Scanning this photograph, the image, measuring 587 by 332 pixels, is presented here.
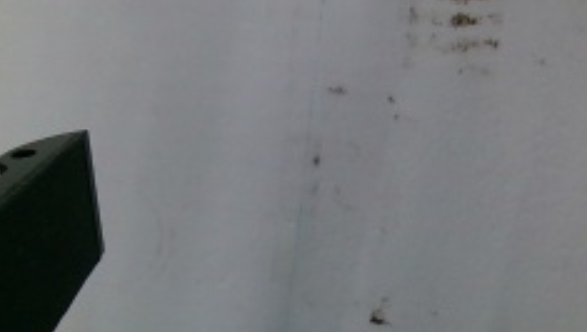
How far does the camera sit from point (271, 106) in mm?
238

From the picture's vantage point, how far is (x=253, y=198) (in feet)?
0.798

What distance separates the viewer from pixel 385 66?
231mm

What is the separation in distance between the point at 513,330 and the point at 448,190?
68mm

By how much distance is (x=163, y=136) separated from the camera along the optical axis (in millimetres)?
244

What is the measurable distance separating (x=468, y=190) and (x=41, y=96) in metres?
0.196

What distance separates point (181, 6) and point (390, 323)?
168 millimetres

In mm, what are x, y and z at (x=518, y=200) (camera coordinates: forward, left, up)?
(232, -97, -15)

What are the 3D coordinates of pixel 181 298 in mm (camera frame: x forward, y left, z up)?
(252, 51, -60)

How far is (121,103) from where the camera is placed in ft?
0.802

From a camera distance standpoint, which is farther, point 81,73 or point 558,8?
point 81,73

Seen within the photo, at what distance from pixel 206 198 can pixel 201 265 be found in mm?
31

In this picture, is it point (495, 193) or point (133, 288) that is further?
point (133, 288)

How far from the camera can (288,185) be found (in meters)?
0.241

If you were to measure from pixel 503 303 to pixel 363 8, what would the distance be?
142 millimetres

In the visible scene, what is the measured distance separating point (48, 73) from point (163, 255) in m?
0.098

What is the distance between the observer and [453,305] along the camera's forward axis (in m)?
0.240

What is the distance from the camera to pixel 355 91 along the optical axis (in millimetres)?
234

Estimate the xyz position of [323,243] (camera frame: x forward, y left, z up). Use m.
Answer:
(0.242, -0.013, -0.034)

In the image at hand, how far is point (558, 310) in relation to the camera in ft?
0.774
